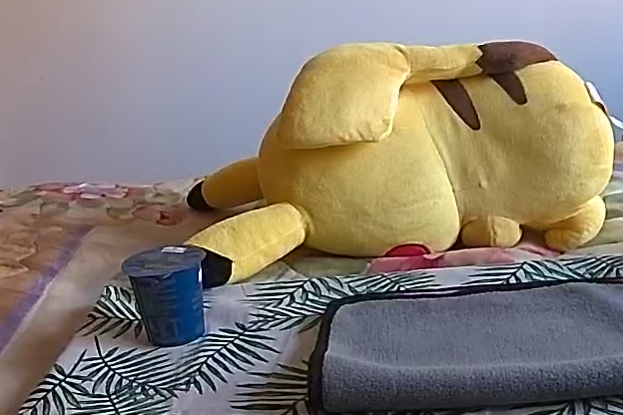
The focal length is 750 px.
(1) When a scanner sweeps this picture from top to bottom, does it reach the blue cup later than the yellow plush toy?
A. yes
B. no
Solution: A
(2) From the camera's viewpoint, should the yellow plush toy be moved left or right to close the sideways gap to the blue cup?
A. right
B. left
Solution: B
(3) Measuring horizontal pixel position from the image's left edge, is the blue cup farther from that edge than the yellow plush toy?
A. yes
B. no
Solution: B
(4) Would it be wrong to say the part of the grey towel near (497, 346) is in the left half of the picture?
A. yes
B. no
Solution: A
